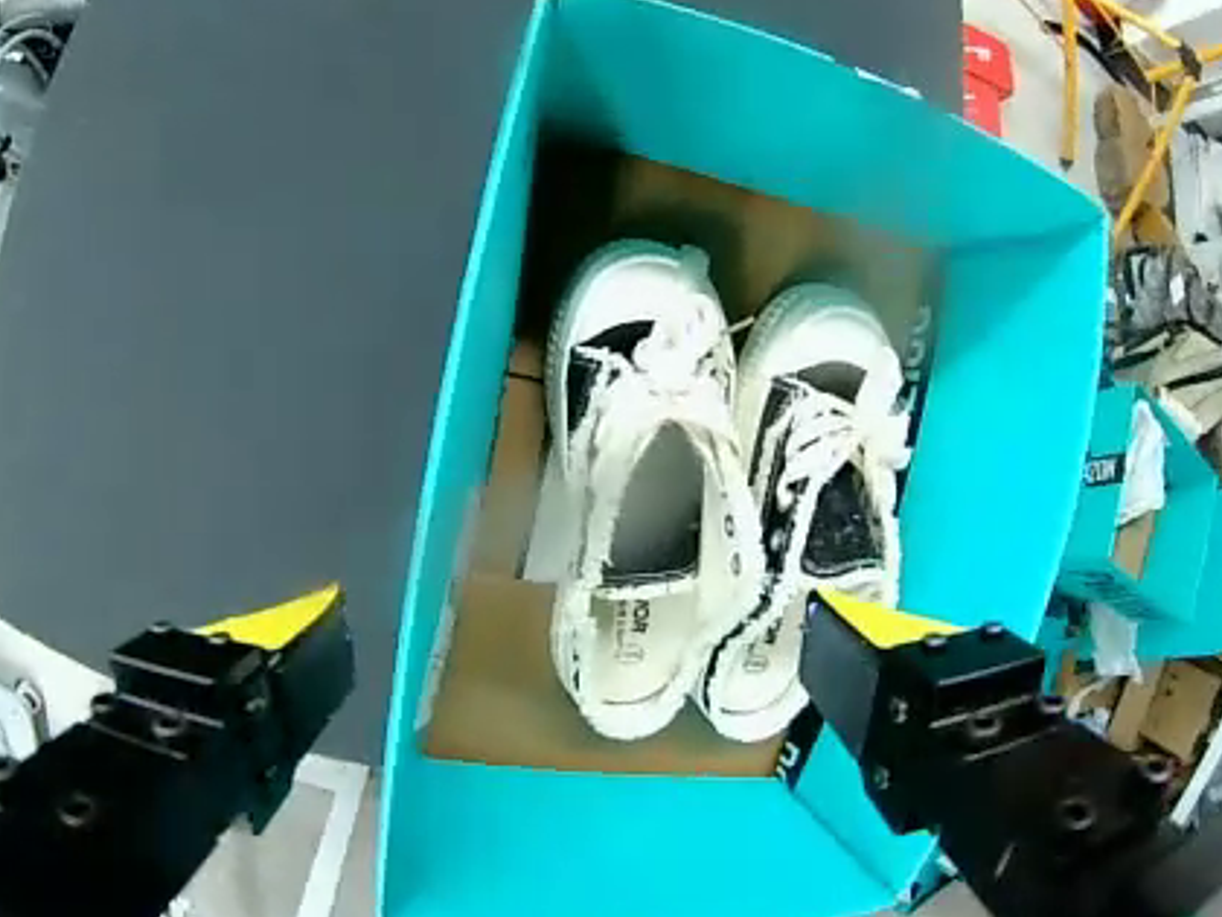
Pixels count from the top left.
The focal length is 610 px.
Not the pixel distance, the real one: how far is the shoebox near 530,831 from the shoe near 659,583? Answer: 17.6 cm
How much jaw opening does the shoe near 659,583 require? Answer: 7.8 cm
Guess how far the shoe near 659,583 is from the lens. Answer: 27.0 cm
